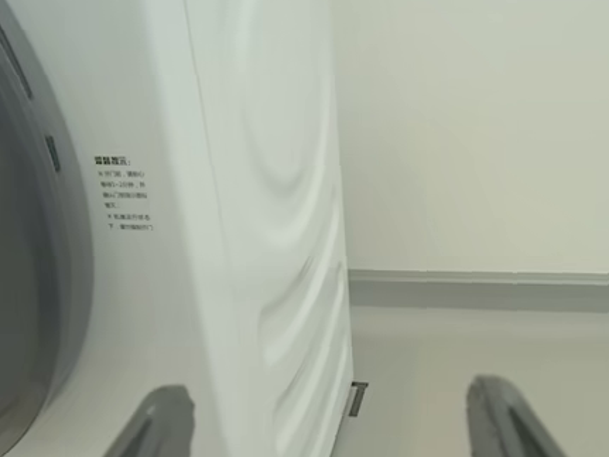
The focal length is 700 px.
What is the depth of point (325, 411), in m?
0.800
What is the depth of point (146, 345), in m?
0.476
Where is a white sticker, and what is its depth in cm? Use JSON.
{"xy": [119, 176], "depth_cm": 41.4}
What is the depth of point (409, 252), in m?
1.138
